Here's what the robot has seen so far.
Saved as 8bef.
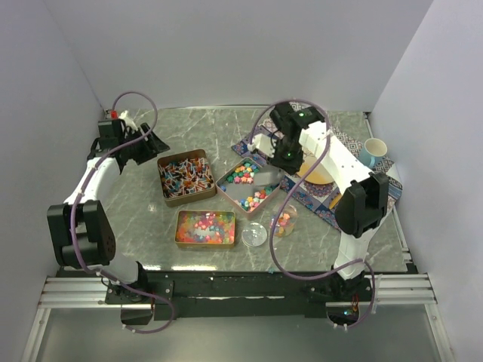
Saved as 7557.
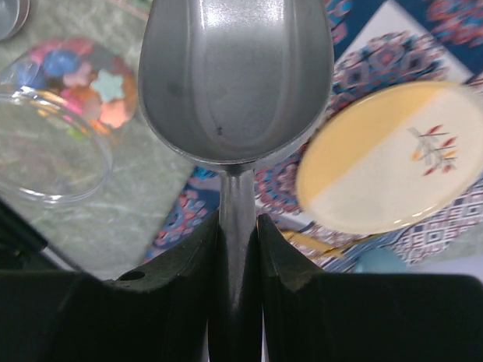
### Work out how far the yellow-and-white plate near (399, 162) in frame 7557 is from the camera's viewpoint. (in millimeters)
319 millimeters

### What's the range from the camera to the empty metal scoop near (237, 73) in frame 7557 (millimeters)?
155 millimeters

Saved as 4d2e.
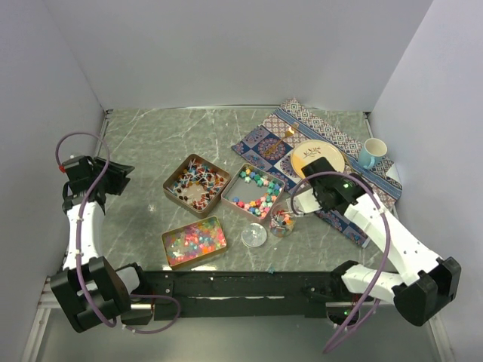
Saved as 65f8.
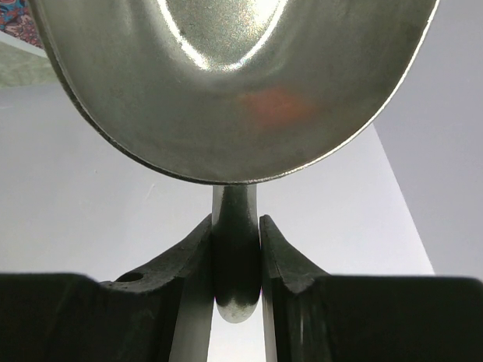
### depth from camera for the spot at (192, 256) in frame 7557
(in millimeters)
91 millimeters

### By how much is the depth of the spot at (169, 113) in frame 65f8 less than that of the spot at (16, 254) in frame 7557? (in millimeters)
269 millimeters

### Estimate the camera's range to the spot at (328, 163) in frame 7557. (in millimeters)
314 millimeters

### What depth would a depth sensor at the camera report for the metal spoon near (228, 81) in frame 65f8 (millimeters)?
128 millimeters

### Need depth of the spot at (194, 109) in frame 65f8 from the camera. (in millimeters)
120 millimeters

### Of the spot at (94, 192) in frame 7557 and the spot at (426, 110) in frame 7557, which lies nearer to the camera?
The spot at (426, 110) in frame 7557

